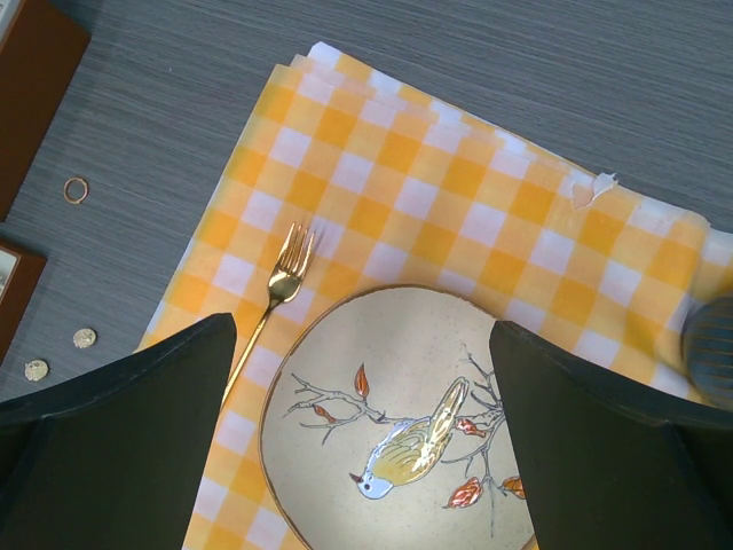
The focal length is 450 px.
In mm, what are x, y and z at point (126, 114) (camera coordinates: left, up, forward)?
(196, 130, 361)

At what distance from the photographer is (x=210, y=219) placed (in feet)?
1.109

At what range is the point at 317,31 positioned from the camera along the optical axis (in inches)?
13.61

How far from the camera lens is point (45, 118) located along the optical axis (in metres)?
0.361

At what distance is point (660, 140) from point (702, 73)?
5.5 cm

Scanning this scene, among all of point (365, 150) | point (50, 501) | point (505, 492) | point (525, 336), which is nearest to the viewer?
point (50, 501)

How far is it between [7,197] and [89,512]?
1.283 feet

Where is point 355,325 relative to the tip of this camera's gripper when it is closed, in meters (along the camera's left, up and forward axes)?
(0.006, -0.017, 0.157)

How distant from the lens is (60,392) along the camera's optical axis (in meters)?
0.084

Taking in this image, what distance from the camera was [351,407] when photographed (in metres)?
0.308

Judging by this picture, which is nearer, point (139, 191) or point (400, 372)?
point (400, 372)

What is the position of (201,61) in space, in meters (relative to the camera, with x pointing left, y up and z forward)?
(0.134, 0.171, 0.356)

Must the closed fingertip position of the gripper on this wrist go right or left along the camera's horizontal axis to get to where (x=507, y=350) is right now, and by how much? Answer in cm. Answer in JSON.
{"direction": "right", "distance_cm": 4.4}

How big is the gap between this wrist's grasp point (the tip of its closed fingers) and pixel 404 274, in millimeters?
169

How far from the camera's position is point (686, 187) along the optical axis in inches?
11.94

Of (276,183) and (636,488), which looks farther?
(276,183)

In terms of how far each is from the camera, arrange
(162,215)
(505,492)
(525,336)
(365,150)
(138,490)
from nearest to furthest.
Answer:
(138,490) < (525,336) < (505,492) < (365,150) < (162,215)

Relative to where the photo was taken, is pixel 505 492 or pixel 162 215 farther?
pixel 162 215

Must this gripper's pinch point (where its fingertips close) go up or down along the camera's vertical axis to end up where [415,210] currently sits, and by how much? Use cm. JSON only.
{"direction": "up", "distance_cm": 6.4}

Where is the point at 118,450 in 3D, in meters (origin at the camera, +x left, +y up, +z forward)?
(0.046, -0.033, 0.082)

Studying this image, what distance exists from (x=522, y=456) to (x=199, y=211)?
300 millimetres

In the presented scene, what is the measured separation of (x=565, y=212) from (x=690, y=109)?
11.5 cm

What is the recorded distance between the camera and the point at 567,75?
0.319 m

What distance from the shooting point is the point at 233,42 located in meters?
0.354

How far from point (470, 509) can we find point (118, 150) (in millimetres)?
376

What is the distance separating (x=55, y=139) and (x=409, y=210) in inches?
11.77

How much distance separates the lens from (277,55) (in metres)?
0.348
